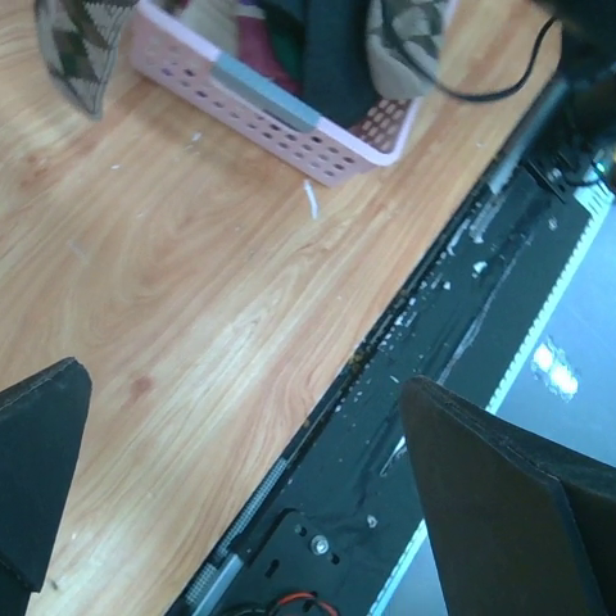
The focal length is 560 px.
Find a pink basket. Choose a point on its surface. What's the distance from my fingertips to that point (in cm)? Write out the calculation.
Where the fingertips would meet: at (240, 383), depth ≈ 14.9 cm
Pink basket: at (334, 153), depth ≈ 41.1 cm
Forward = object depth − fingertip depth = 41.1 − 14.9 = 26.2 cm
Right of the fingertips ≈ 6.8 cm
Down from the fingertips ≈ -13.8 cm
Distance = √(forward² + right² + down²) = √(26.2² + 6.8² + (-13.8)²) = 30.4 cm
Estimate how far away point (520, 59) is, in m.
0.580
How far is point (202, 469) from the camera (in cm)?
40.0
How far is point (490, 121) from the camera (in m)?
0.552
